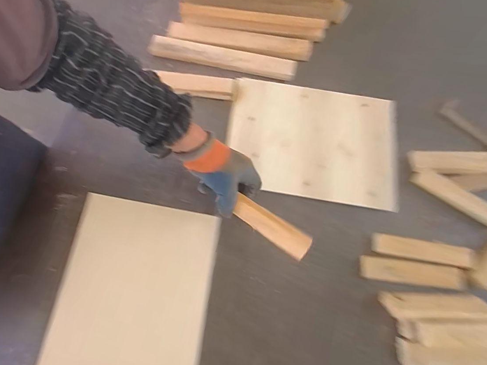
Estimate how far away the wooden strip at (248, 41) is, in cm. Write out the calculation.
Endpoints: (168, 28), (312, 53)
Physical span ≈ 31.1 cm
Span in pixels = √((312 - 168)² + (53 - 28)²) = 146 px
Focal length ≈ 300 px
Depth = focal length · physical span / span in pixels = 300 · 31.1 / 146 = 63.9 cm
